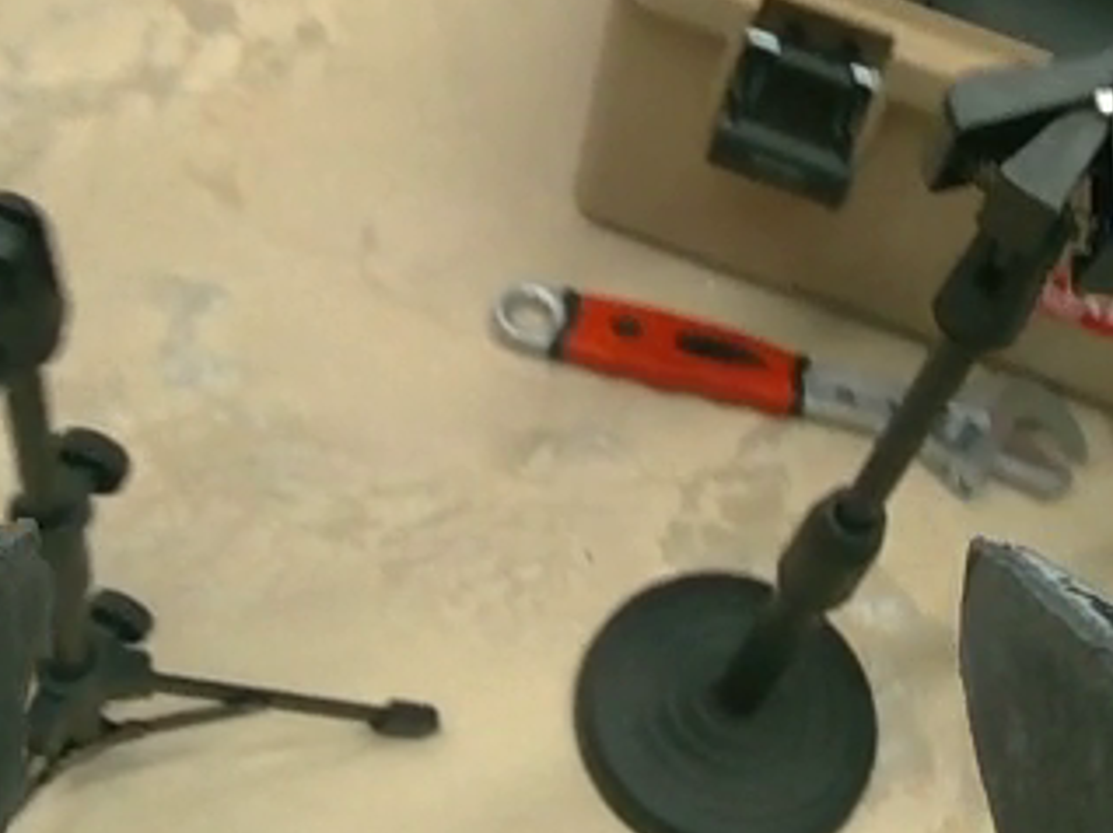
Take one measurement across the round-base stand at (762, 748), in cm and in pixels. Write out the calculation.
Actual size: about 10.9 cm
Endpoints: (595, 637), (857, 811)
Size in pixels = sqrt((857 - 595)^2 + (811 - 637)^2) = 315 px
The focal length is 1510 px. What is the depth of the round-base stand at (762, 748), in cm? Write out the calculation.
Distance from the camera = focal length * actual size / size in pixels = 1510 * 10.9 / 315 = 52.3 cm
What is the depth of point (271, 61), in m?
0.70
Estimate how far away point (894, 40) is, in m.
0.53
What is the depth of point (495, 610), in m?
0.55
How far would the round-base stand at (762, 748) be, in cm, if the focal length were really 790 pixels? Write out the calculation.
Distance from the camera = focal length * actual size / size in pixels = 790 * 10.9 / 315 = 27.3 cm
